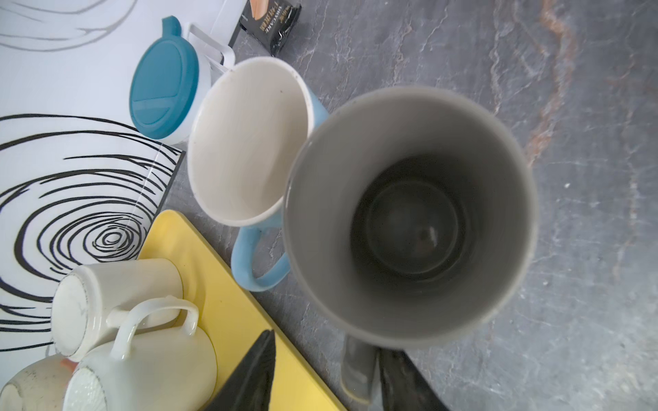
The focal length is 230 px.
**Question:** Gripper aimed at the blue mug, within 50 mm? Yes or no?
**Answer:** No

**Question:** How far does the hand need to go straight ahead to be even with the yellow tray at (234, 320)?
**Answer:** 103 mm

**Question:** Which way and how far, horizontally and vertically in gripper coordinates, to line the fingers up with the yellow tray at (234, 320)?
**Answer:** 93 mm left / 113 mm down

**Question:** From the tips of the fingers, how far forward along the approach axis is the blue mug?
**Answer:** 87 mm

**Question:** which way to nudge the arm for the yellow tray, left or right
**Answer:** Left

